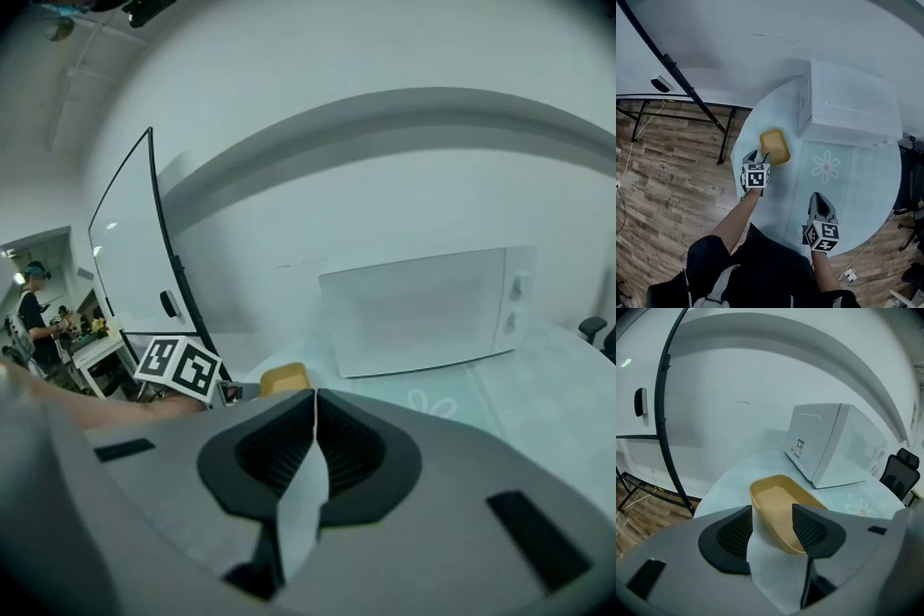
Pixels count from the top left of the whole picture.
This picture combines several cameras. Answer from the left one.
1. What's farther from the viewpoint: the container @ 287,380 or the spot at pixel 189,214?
I think the spot at pixel 189,214.
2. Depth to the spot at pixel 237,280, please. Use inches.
The camera is 35.1 inches from the spot at pixel 237,280.
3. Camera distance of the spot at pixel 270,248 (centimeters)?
Roughly 76.9 centimeters from the viewpoint.
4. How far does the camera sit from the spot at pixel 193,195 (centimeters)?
Close to 78.1 centimeters.
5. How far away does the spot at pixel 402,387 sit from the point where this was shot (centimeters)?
The camera is 33.2 centimeters from the spot at pixel 402,387.
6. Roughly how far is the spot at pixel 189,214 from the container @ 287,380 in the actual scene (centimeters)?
About 99.0 centimeters, straight-line.
